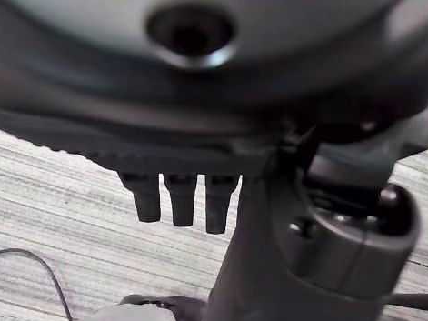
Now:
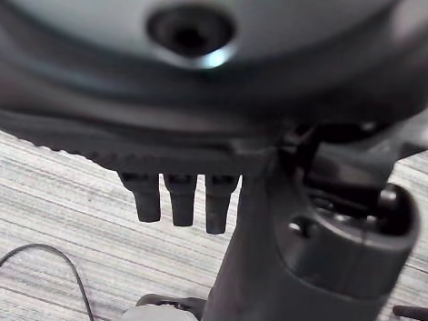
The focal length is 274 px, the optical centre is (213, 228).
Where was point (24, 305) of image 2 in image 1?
[2, 312]
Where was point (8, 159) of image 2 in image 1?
out of view
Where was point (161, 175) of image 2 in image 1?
on the gripper
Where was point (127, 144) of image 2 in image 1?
on the gripper
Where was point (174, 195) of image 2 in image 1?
on the gripper
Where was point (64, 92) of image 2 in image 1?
on the gripper
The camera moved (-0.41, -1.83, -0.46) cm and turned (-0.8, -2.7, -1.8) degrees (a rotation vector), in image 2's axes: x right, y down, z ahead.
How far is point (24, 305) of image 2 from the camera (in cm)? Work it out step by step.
In image 1: (2, 312)
Lens distortion: small
With the camera's turn undone = (2, 312) rotated by (0.8, 2.7, 1.8) degrees = (20, 299)
Parallax in y = 299 − 305 = -6 px, too small to triangulate
Depth ≈ 70.1 cm
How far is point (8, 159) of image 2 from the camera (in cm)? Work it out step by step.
In image 1: out of view, so can't triangulate
Depth ≈ 79.9 cm
